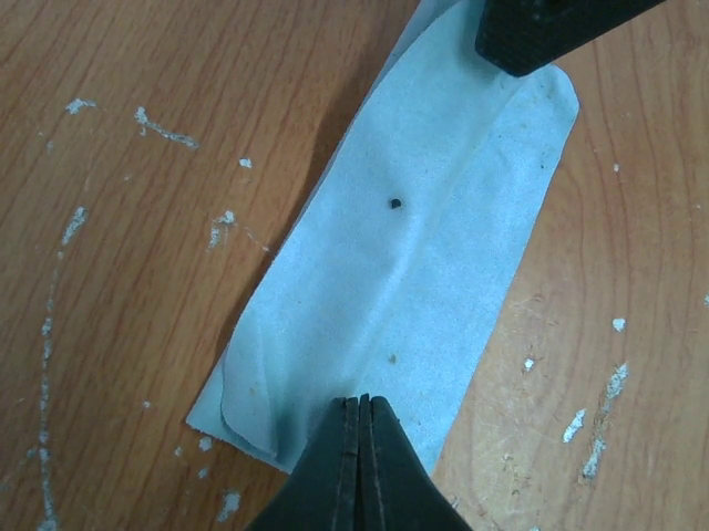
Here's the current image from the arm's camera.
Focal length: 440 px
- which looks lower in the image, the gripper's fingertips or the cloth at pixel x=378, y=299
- The gripper's fingertips
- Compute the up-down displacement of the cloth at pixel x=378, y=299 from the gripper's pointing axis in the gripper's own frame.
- 1.9 cm up
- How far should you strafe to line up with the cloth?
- 0.5 cm to the right
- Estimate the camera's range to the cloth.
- Approximately 10.7 cm
